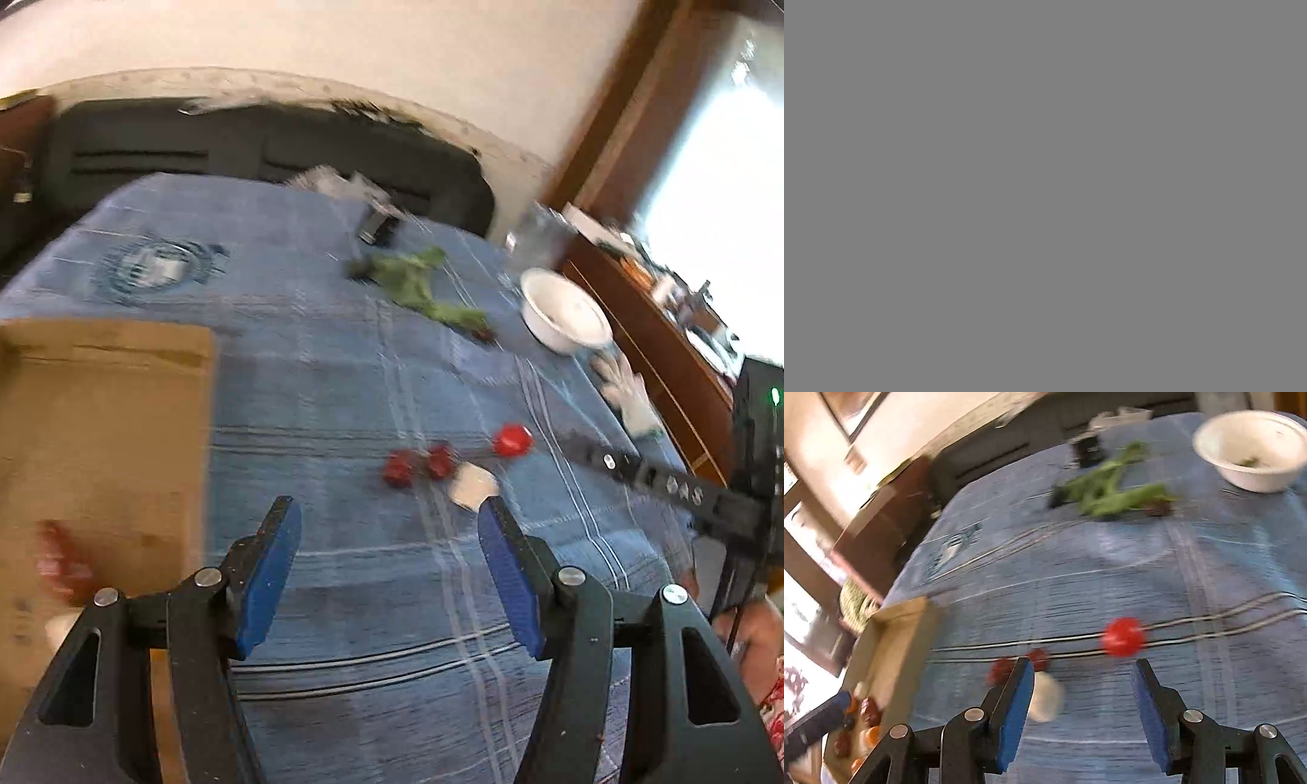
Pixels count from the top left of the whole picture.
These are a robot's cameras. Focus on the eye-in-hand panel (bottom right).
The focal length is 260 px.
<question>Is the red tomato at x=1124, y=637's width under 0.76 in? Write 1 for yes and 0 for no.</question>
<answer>0</answer>
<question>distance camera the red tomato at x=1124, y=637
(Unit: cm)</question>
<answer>Approximately 18.5 cm.</answer>
